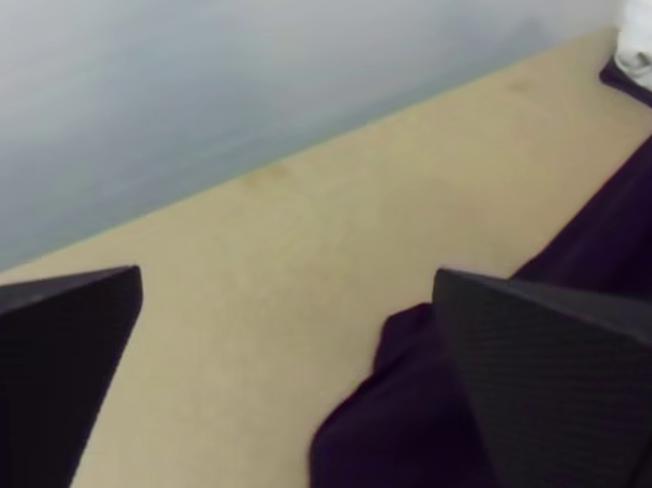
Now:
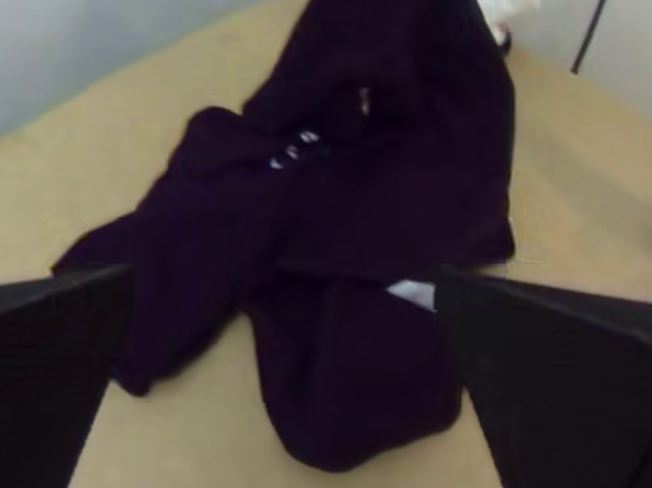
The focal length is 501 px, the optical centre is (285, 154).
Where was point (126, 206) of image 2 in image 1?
[421, 288]
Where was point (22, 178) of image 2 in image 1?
[275, 229]
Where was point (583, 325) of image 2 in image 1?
on the gripper
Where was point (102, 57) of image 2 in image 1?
[357, 89]
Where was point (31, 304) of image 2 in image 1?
on the gripper
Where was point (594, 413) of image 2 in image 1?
on the gripper
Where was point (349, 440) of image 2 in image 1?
out of view
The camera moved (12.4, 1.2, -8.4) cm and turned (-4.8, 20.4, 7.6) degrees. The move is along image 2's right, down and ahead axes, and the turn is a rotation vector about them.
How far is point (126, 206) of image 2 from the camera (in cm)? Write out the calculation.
Same point in image 1: (421, 288)
Lens distortion: too large to triangulate
Depth ≈ 43.0 cm
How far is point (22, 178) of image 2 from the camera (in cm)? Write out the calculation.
Same point in image 1: (275, 229)
Lens distortion: too large to triangulate
Depth ≈ 44.3 cm
